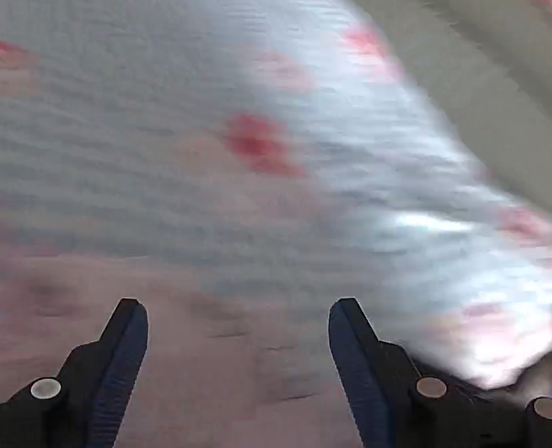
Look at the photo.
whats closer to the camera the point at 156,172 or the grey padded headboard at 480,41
In this photo, of the point at 156,172 and the grey padded headboard at 480,41, the one closer to the camera is the point at 156,172.

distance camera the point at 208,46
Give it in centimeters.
The range from the camera to the point at 208,46 is 63.2cm.

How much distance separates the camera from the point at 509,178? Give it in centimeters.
The camera is separated from the point at 509,178 by 79.1cm.

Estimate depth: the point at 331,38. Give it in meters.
The camera sees the point at 331,38 at a depth of 0.848m.

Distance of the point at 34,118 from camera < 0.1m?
No

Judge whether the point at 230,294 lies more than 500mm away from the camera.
No

